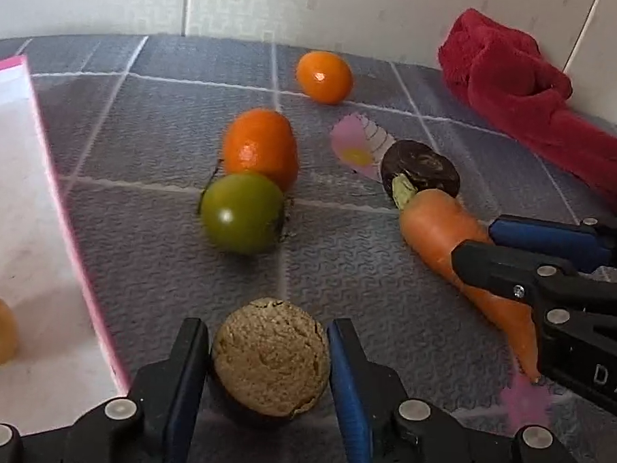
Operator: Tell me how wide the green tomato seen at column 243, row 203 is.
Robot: 0.033 metres.
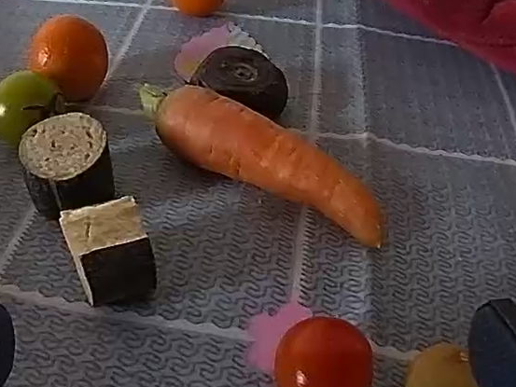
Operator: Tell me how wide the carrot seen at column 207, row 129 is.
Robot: 0.025 metres.
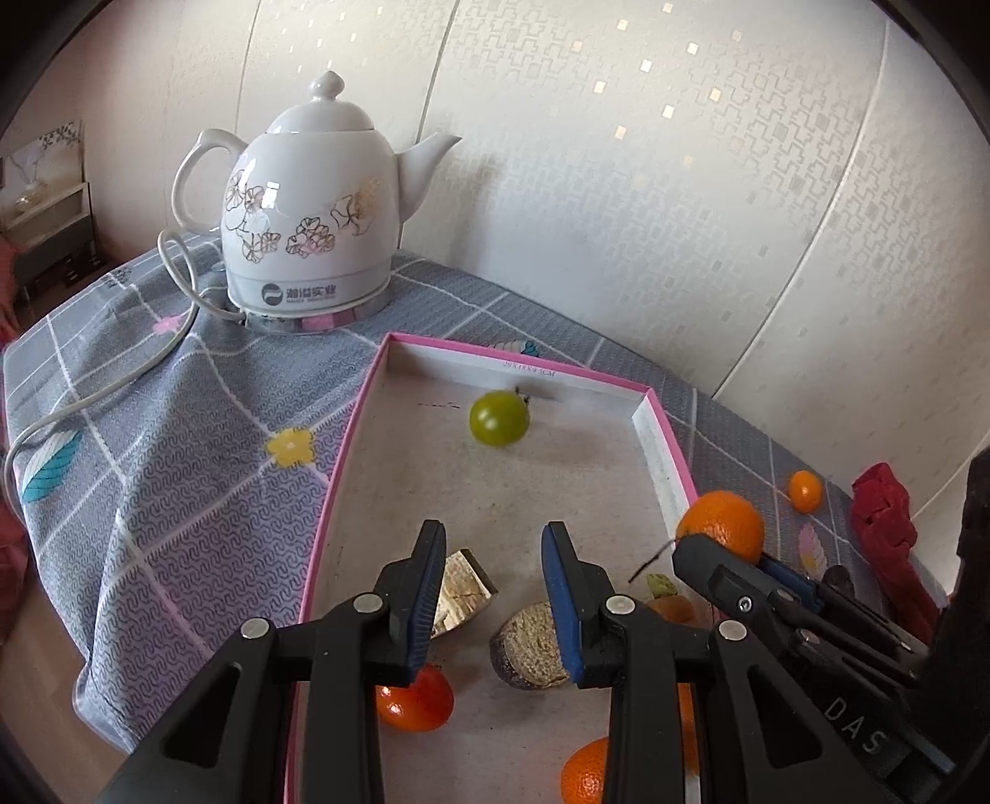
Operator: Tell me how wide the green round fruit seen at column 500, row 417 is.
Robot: 0.033 metres.
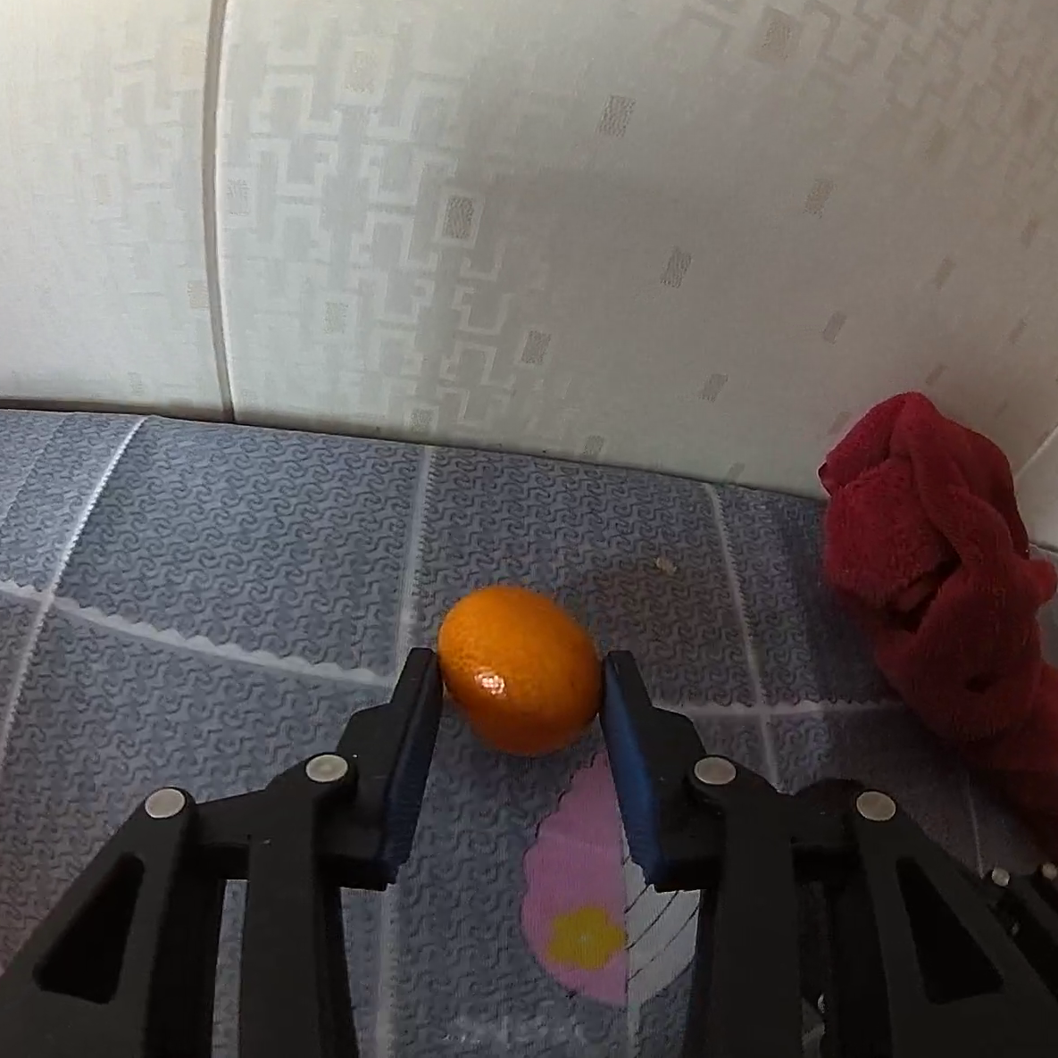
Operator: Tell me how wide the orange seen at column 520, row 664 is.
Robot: 0.030 metres.
